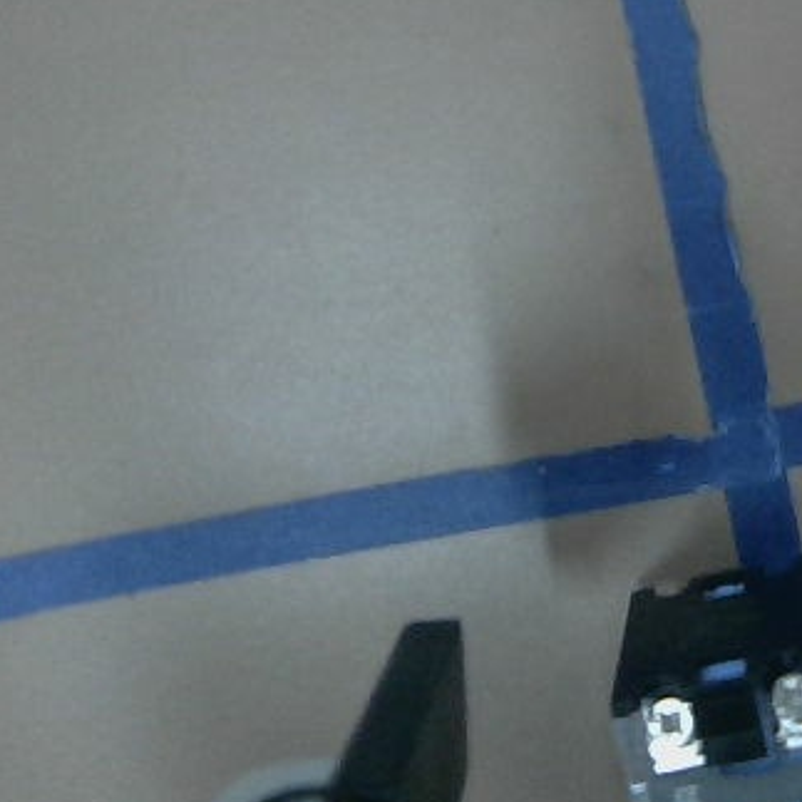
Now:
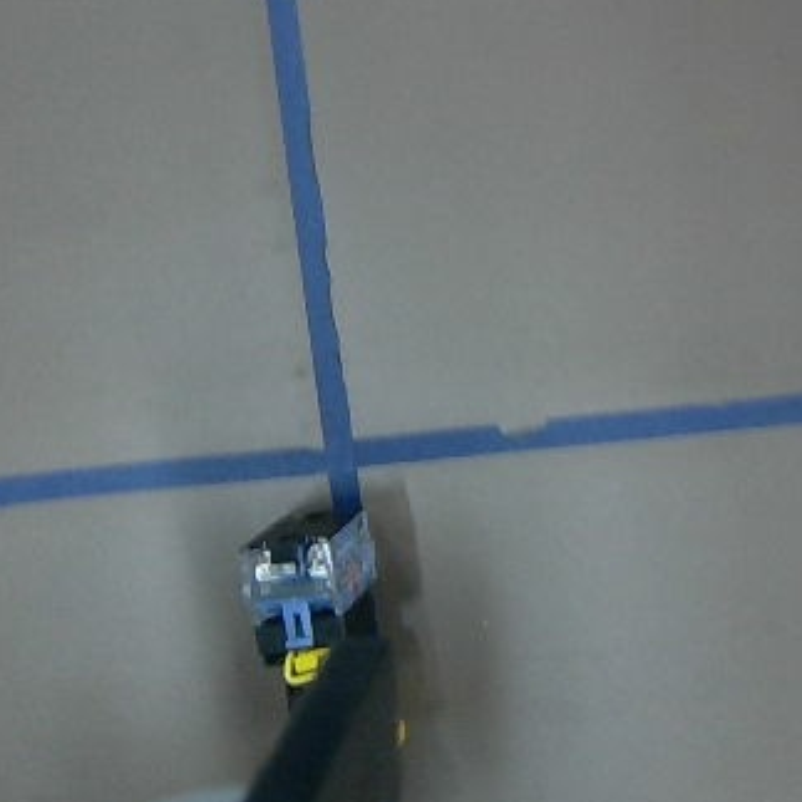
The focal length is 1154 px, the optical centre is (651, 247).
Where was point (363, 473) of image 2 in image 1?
[801, 477]
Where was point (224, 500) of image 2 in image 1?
[500, 564]
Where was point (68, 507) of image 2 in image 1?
[165, 609]
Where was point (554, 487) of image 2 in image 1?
out of view
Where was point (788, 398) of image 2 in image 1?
out of view
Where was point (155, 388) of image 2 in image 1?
[324, 342]
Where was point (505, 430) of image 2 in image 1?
out of view
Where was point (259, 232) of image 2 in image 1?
out of view
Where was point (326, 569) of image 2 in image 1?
out of view
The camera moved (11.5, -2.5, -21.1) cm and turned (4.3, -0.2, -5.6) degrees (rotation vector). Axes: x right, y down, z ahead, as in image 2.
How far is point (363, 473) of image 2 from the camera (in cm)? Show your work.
Match in image 1: (801, 477)
Lens distortion: small
Corrected for the turn = (801, 477) rotated by (-4.3, 0.2, 5.6) degrees = (780, 583)
Parallax in x = 780 - 363 = 417 px
Pixels from centre = 780 - 651 = 129 px
Depth = (focal length · move right - pixels from centre · move ahead) / parallax = (1154 · 11.5 - 129 · (-21.1)) / 417 = (13271 - (-2721.9)) / 417 = 15992.9 / 417 = 38.4 cm
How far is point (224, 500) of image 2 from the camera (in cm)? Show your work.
Match in image 1: (500, 564)
Lens distortion: small
Corrected for the turn = (500, 564) rotated by (-4.3, 0.2, 5.6) degrees = (465, 642)
Parallax in x = 465 - 224 = 241 px
Pixels from centre = 465 - 651 = -186 px
Depth = (focal length · move right - pixels from centre · move ahead) / parallax = (1154 · 11.5 - (-186) · (-21.1)) / 241 = (13271 - 3924.6) / 241 = 9346.4 / 241 = 38.8 cm
